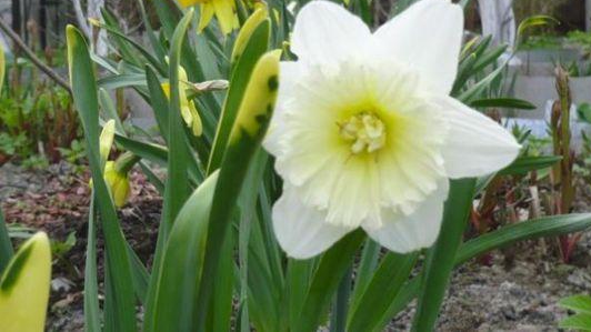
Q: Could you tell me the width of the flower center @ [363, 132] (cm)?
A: 1.7 centimetres
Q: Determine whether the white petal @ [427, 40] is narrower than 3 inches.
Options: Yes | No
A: Yes
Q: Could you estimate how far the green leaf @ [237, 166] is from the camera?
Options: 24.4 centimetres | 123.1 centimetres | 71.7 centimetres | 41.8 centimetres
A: 41.8 centimetres
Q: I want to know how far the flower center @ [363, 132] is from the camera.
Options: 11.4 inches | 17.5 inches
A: 17.5 inches
